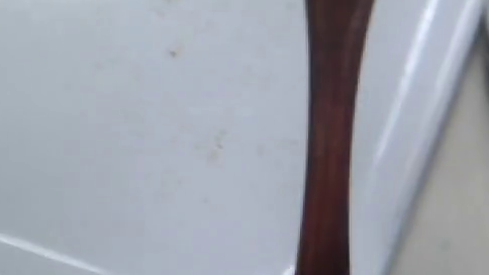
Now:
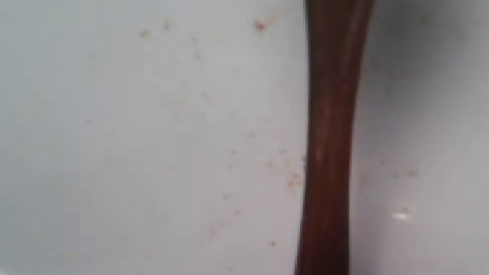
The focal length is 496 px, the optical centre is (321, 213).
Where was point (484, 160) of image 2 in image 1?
hidden
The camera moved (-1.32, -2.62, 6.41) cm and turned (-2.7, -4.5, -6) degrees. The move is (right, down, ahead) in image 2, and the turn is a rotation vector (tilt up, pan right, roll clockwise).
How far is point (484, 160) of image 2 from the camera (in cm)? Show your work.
Match in image 1: hidden, so can't triangulate
Estimated depth ≈ 12.9 cm
